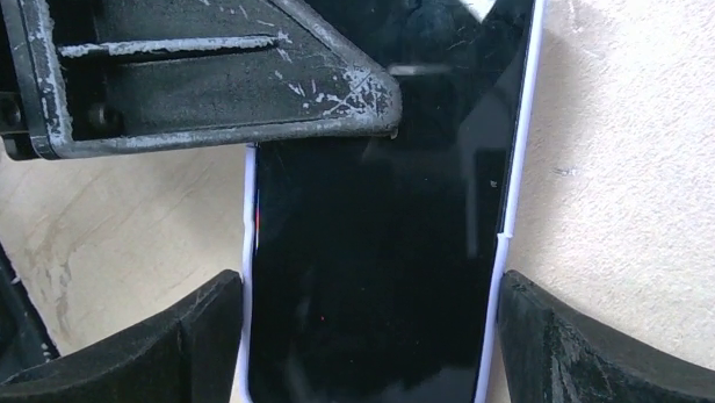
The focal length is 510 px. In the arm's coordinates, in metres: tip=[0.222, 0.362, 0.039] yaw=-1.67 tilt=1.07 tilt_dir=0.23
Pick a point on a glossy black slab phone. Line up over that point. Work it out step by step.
Glossy black slab phone: pixel (381, 257)
Where the gripper would land: (370, 281)
Gap right in the picture ≈ 0.006 m
Gap up in the picture ≈ 0.008 m
Picture right, in the arm's axes = (cos(yaw), sin(yaw)) = (cos(-1.67), sin(-1.67)) = (-0.099, -0.995)
Picture up, in the arm's axes = (-sin(yaw), cos(yaw)) = (0.995, -0.099)
Move = gap right × picture right + gap up × picture up = 0.006 × (-0.099, -0.995) + 0.008 × (0.995, -0.099) = (0.007, -0.007) m
Target = tip + move = (0.222, 0.362) + (0.007, -0.007) = (0.229, 0.355) m
Length of the move = √(0.007² + (-0.007)²) = 0.010 m
Lined up before the move (within 0.02 m)? 0.010 < 0.02, so yes
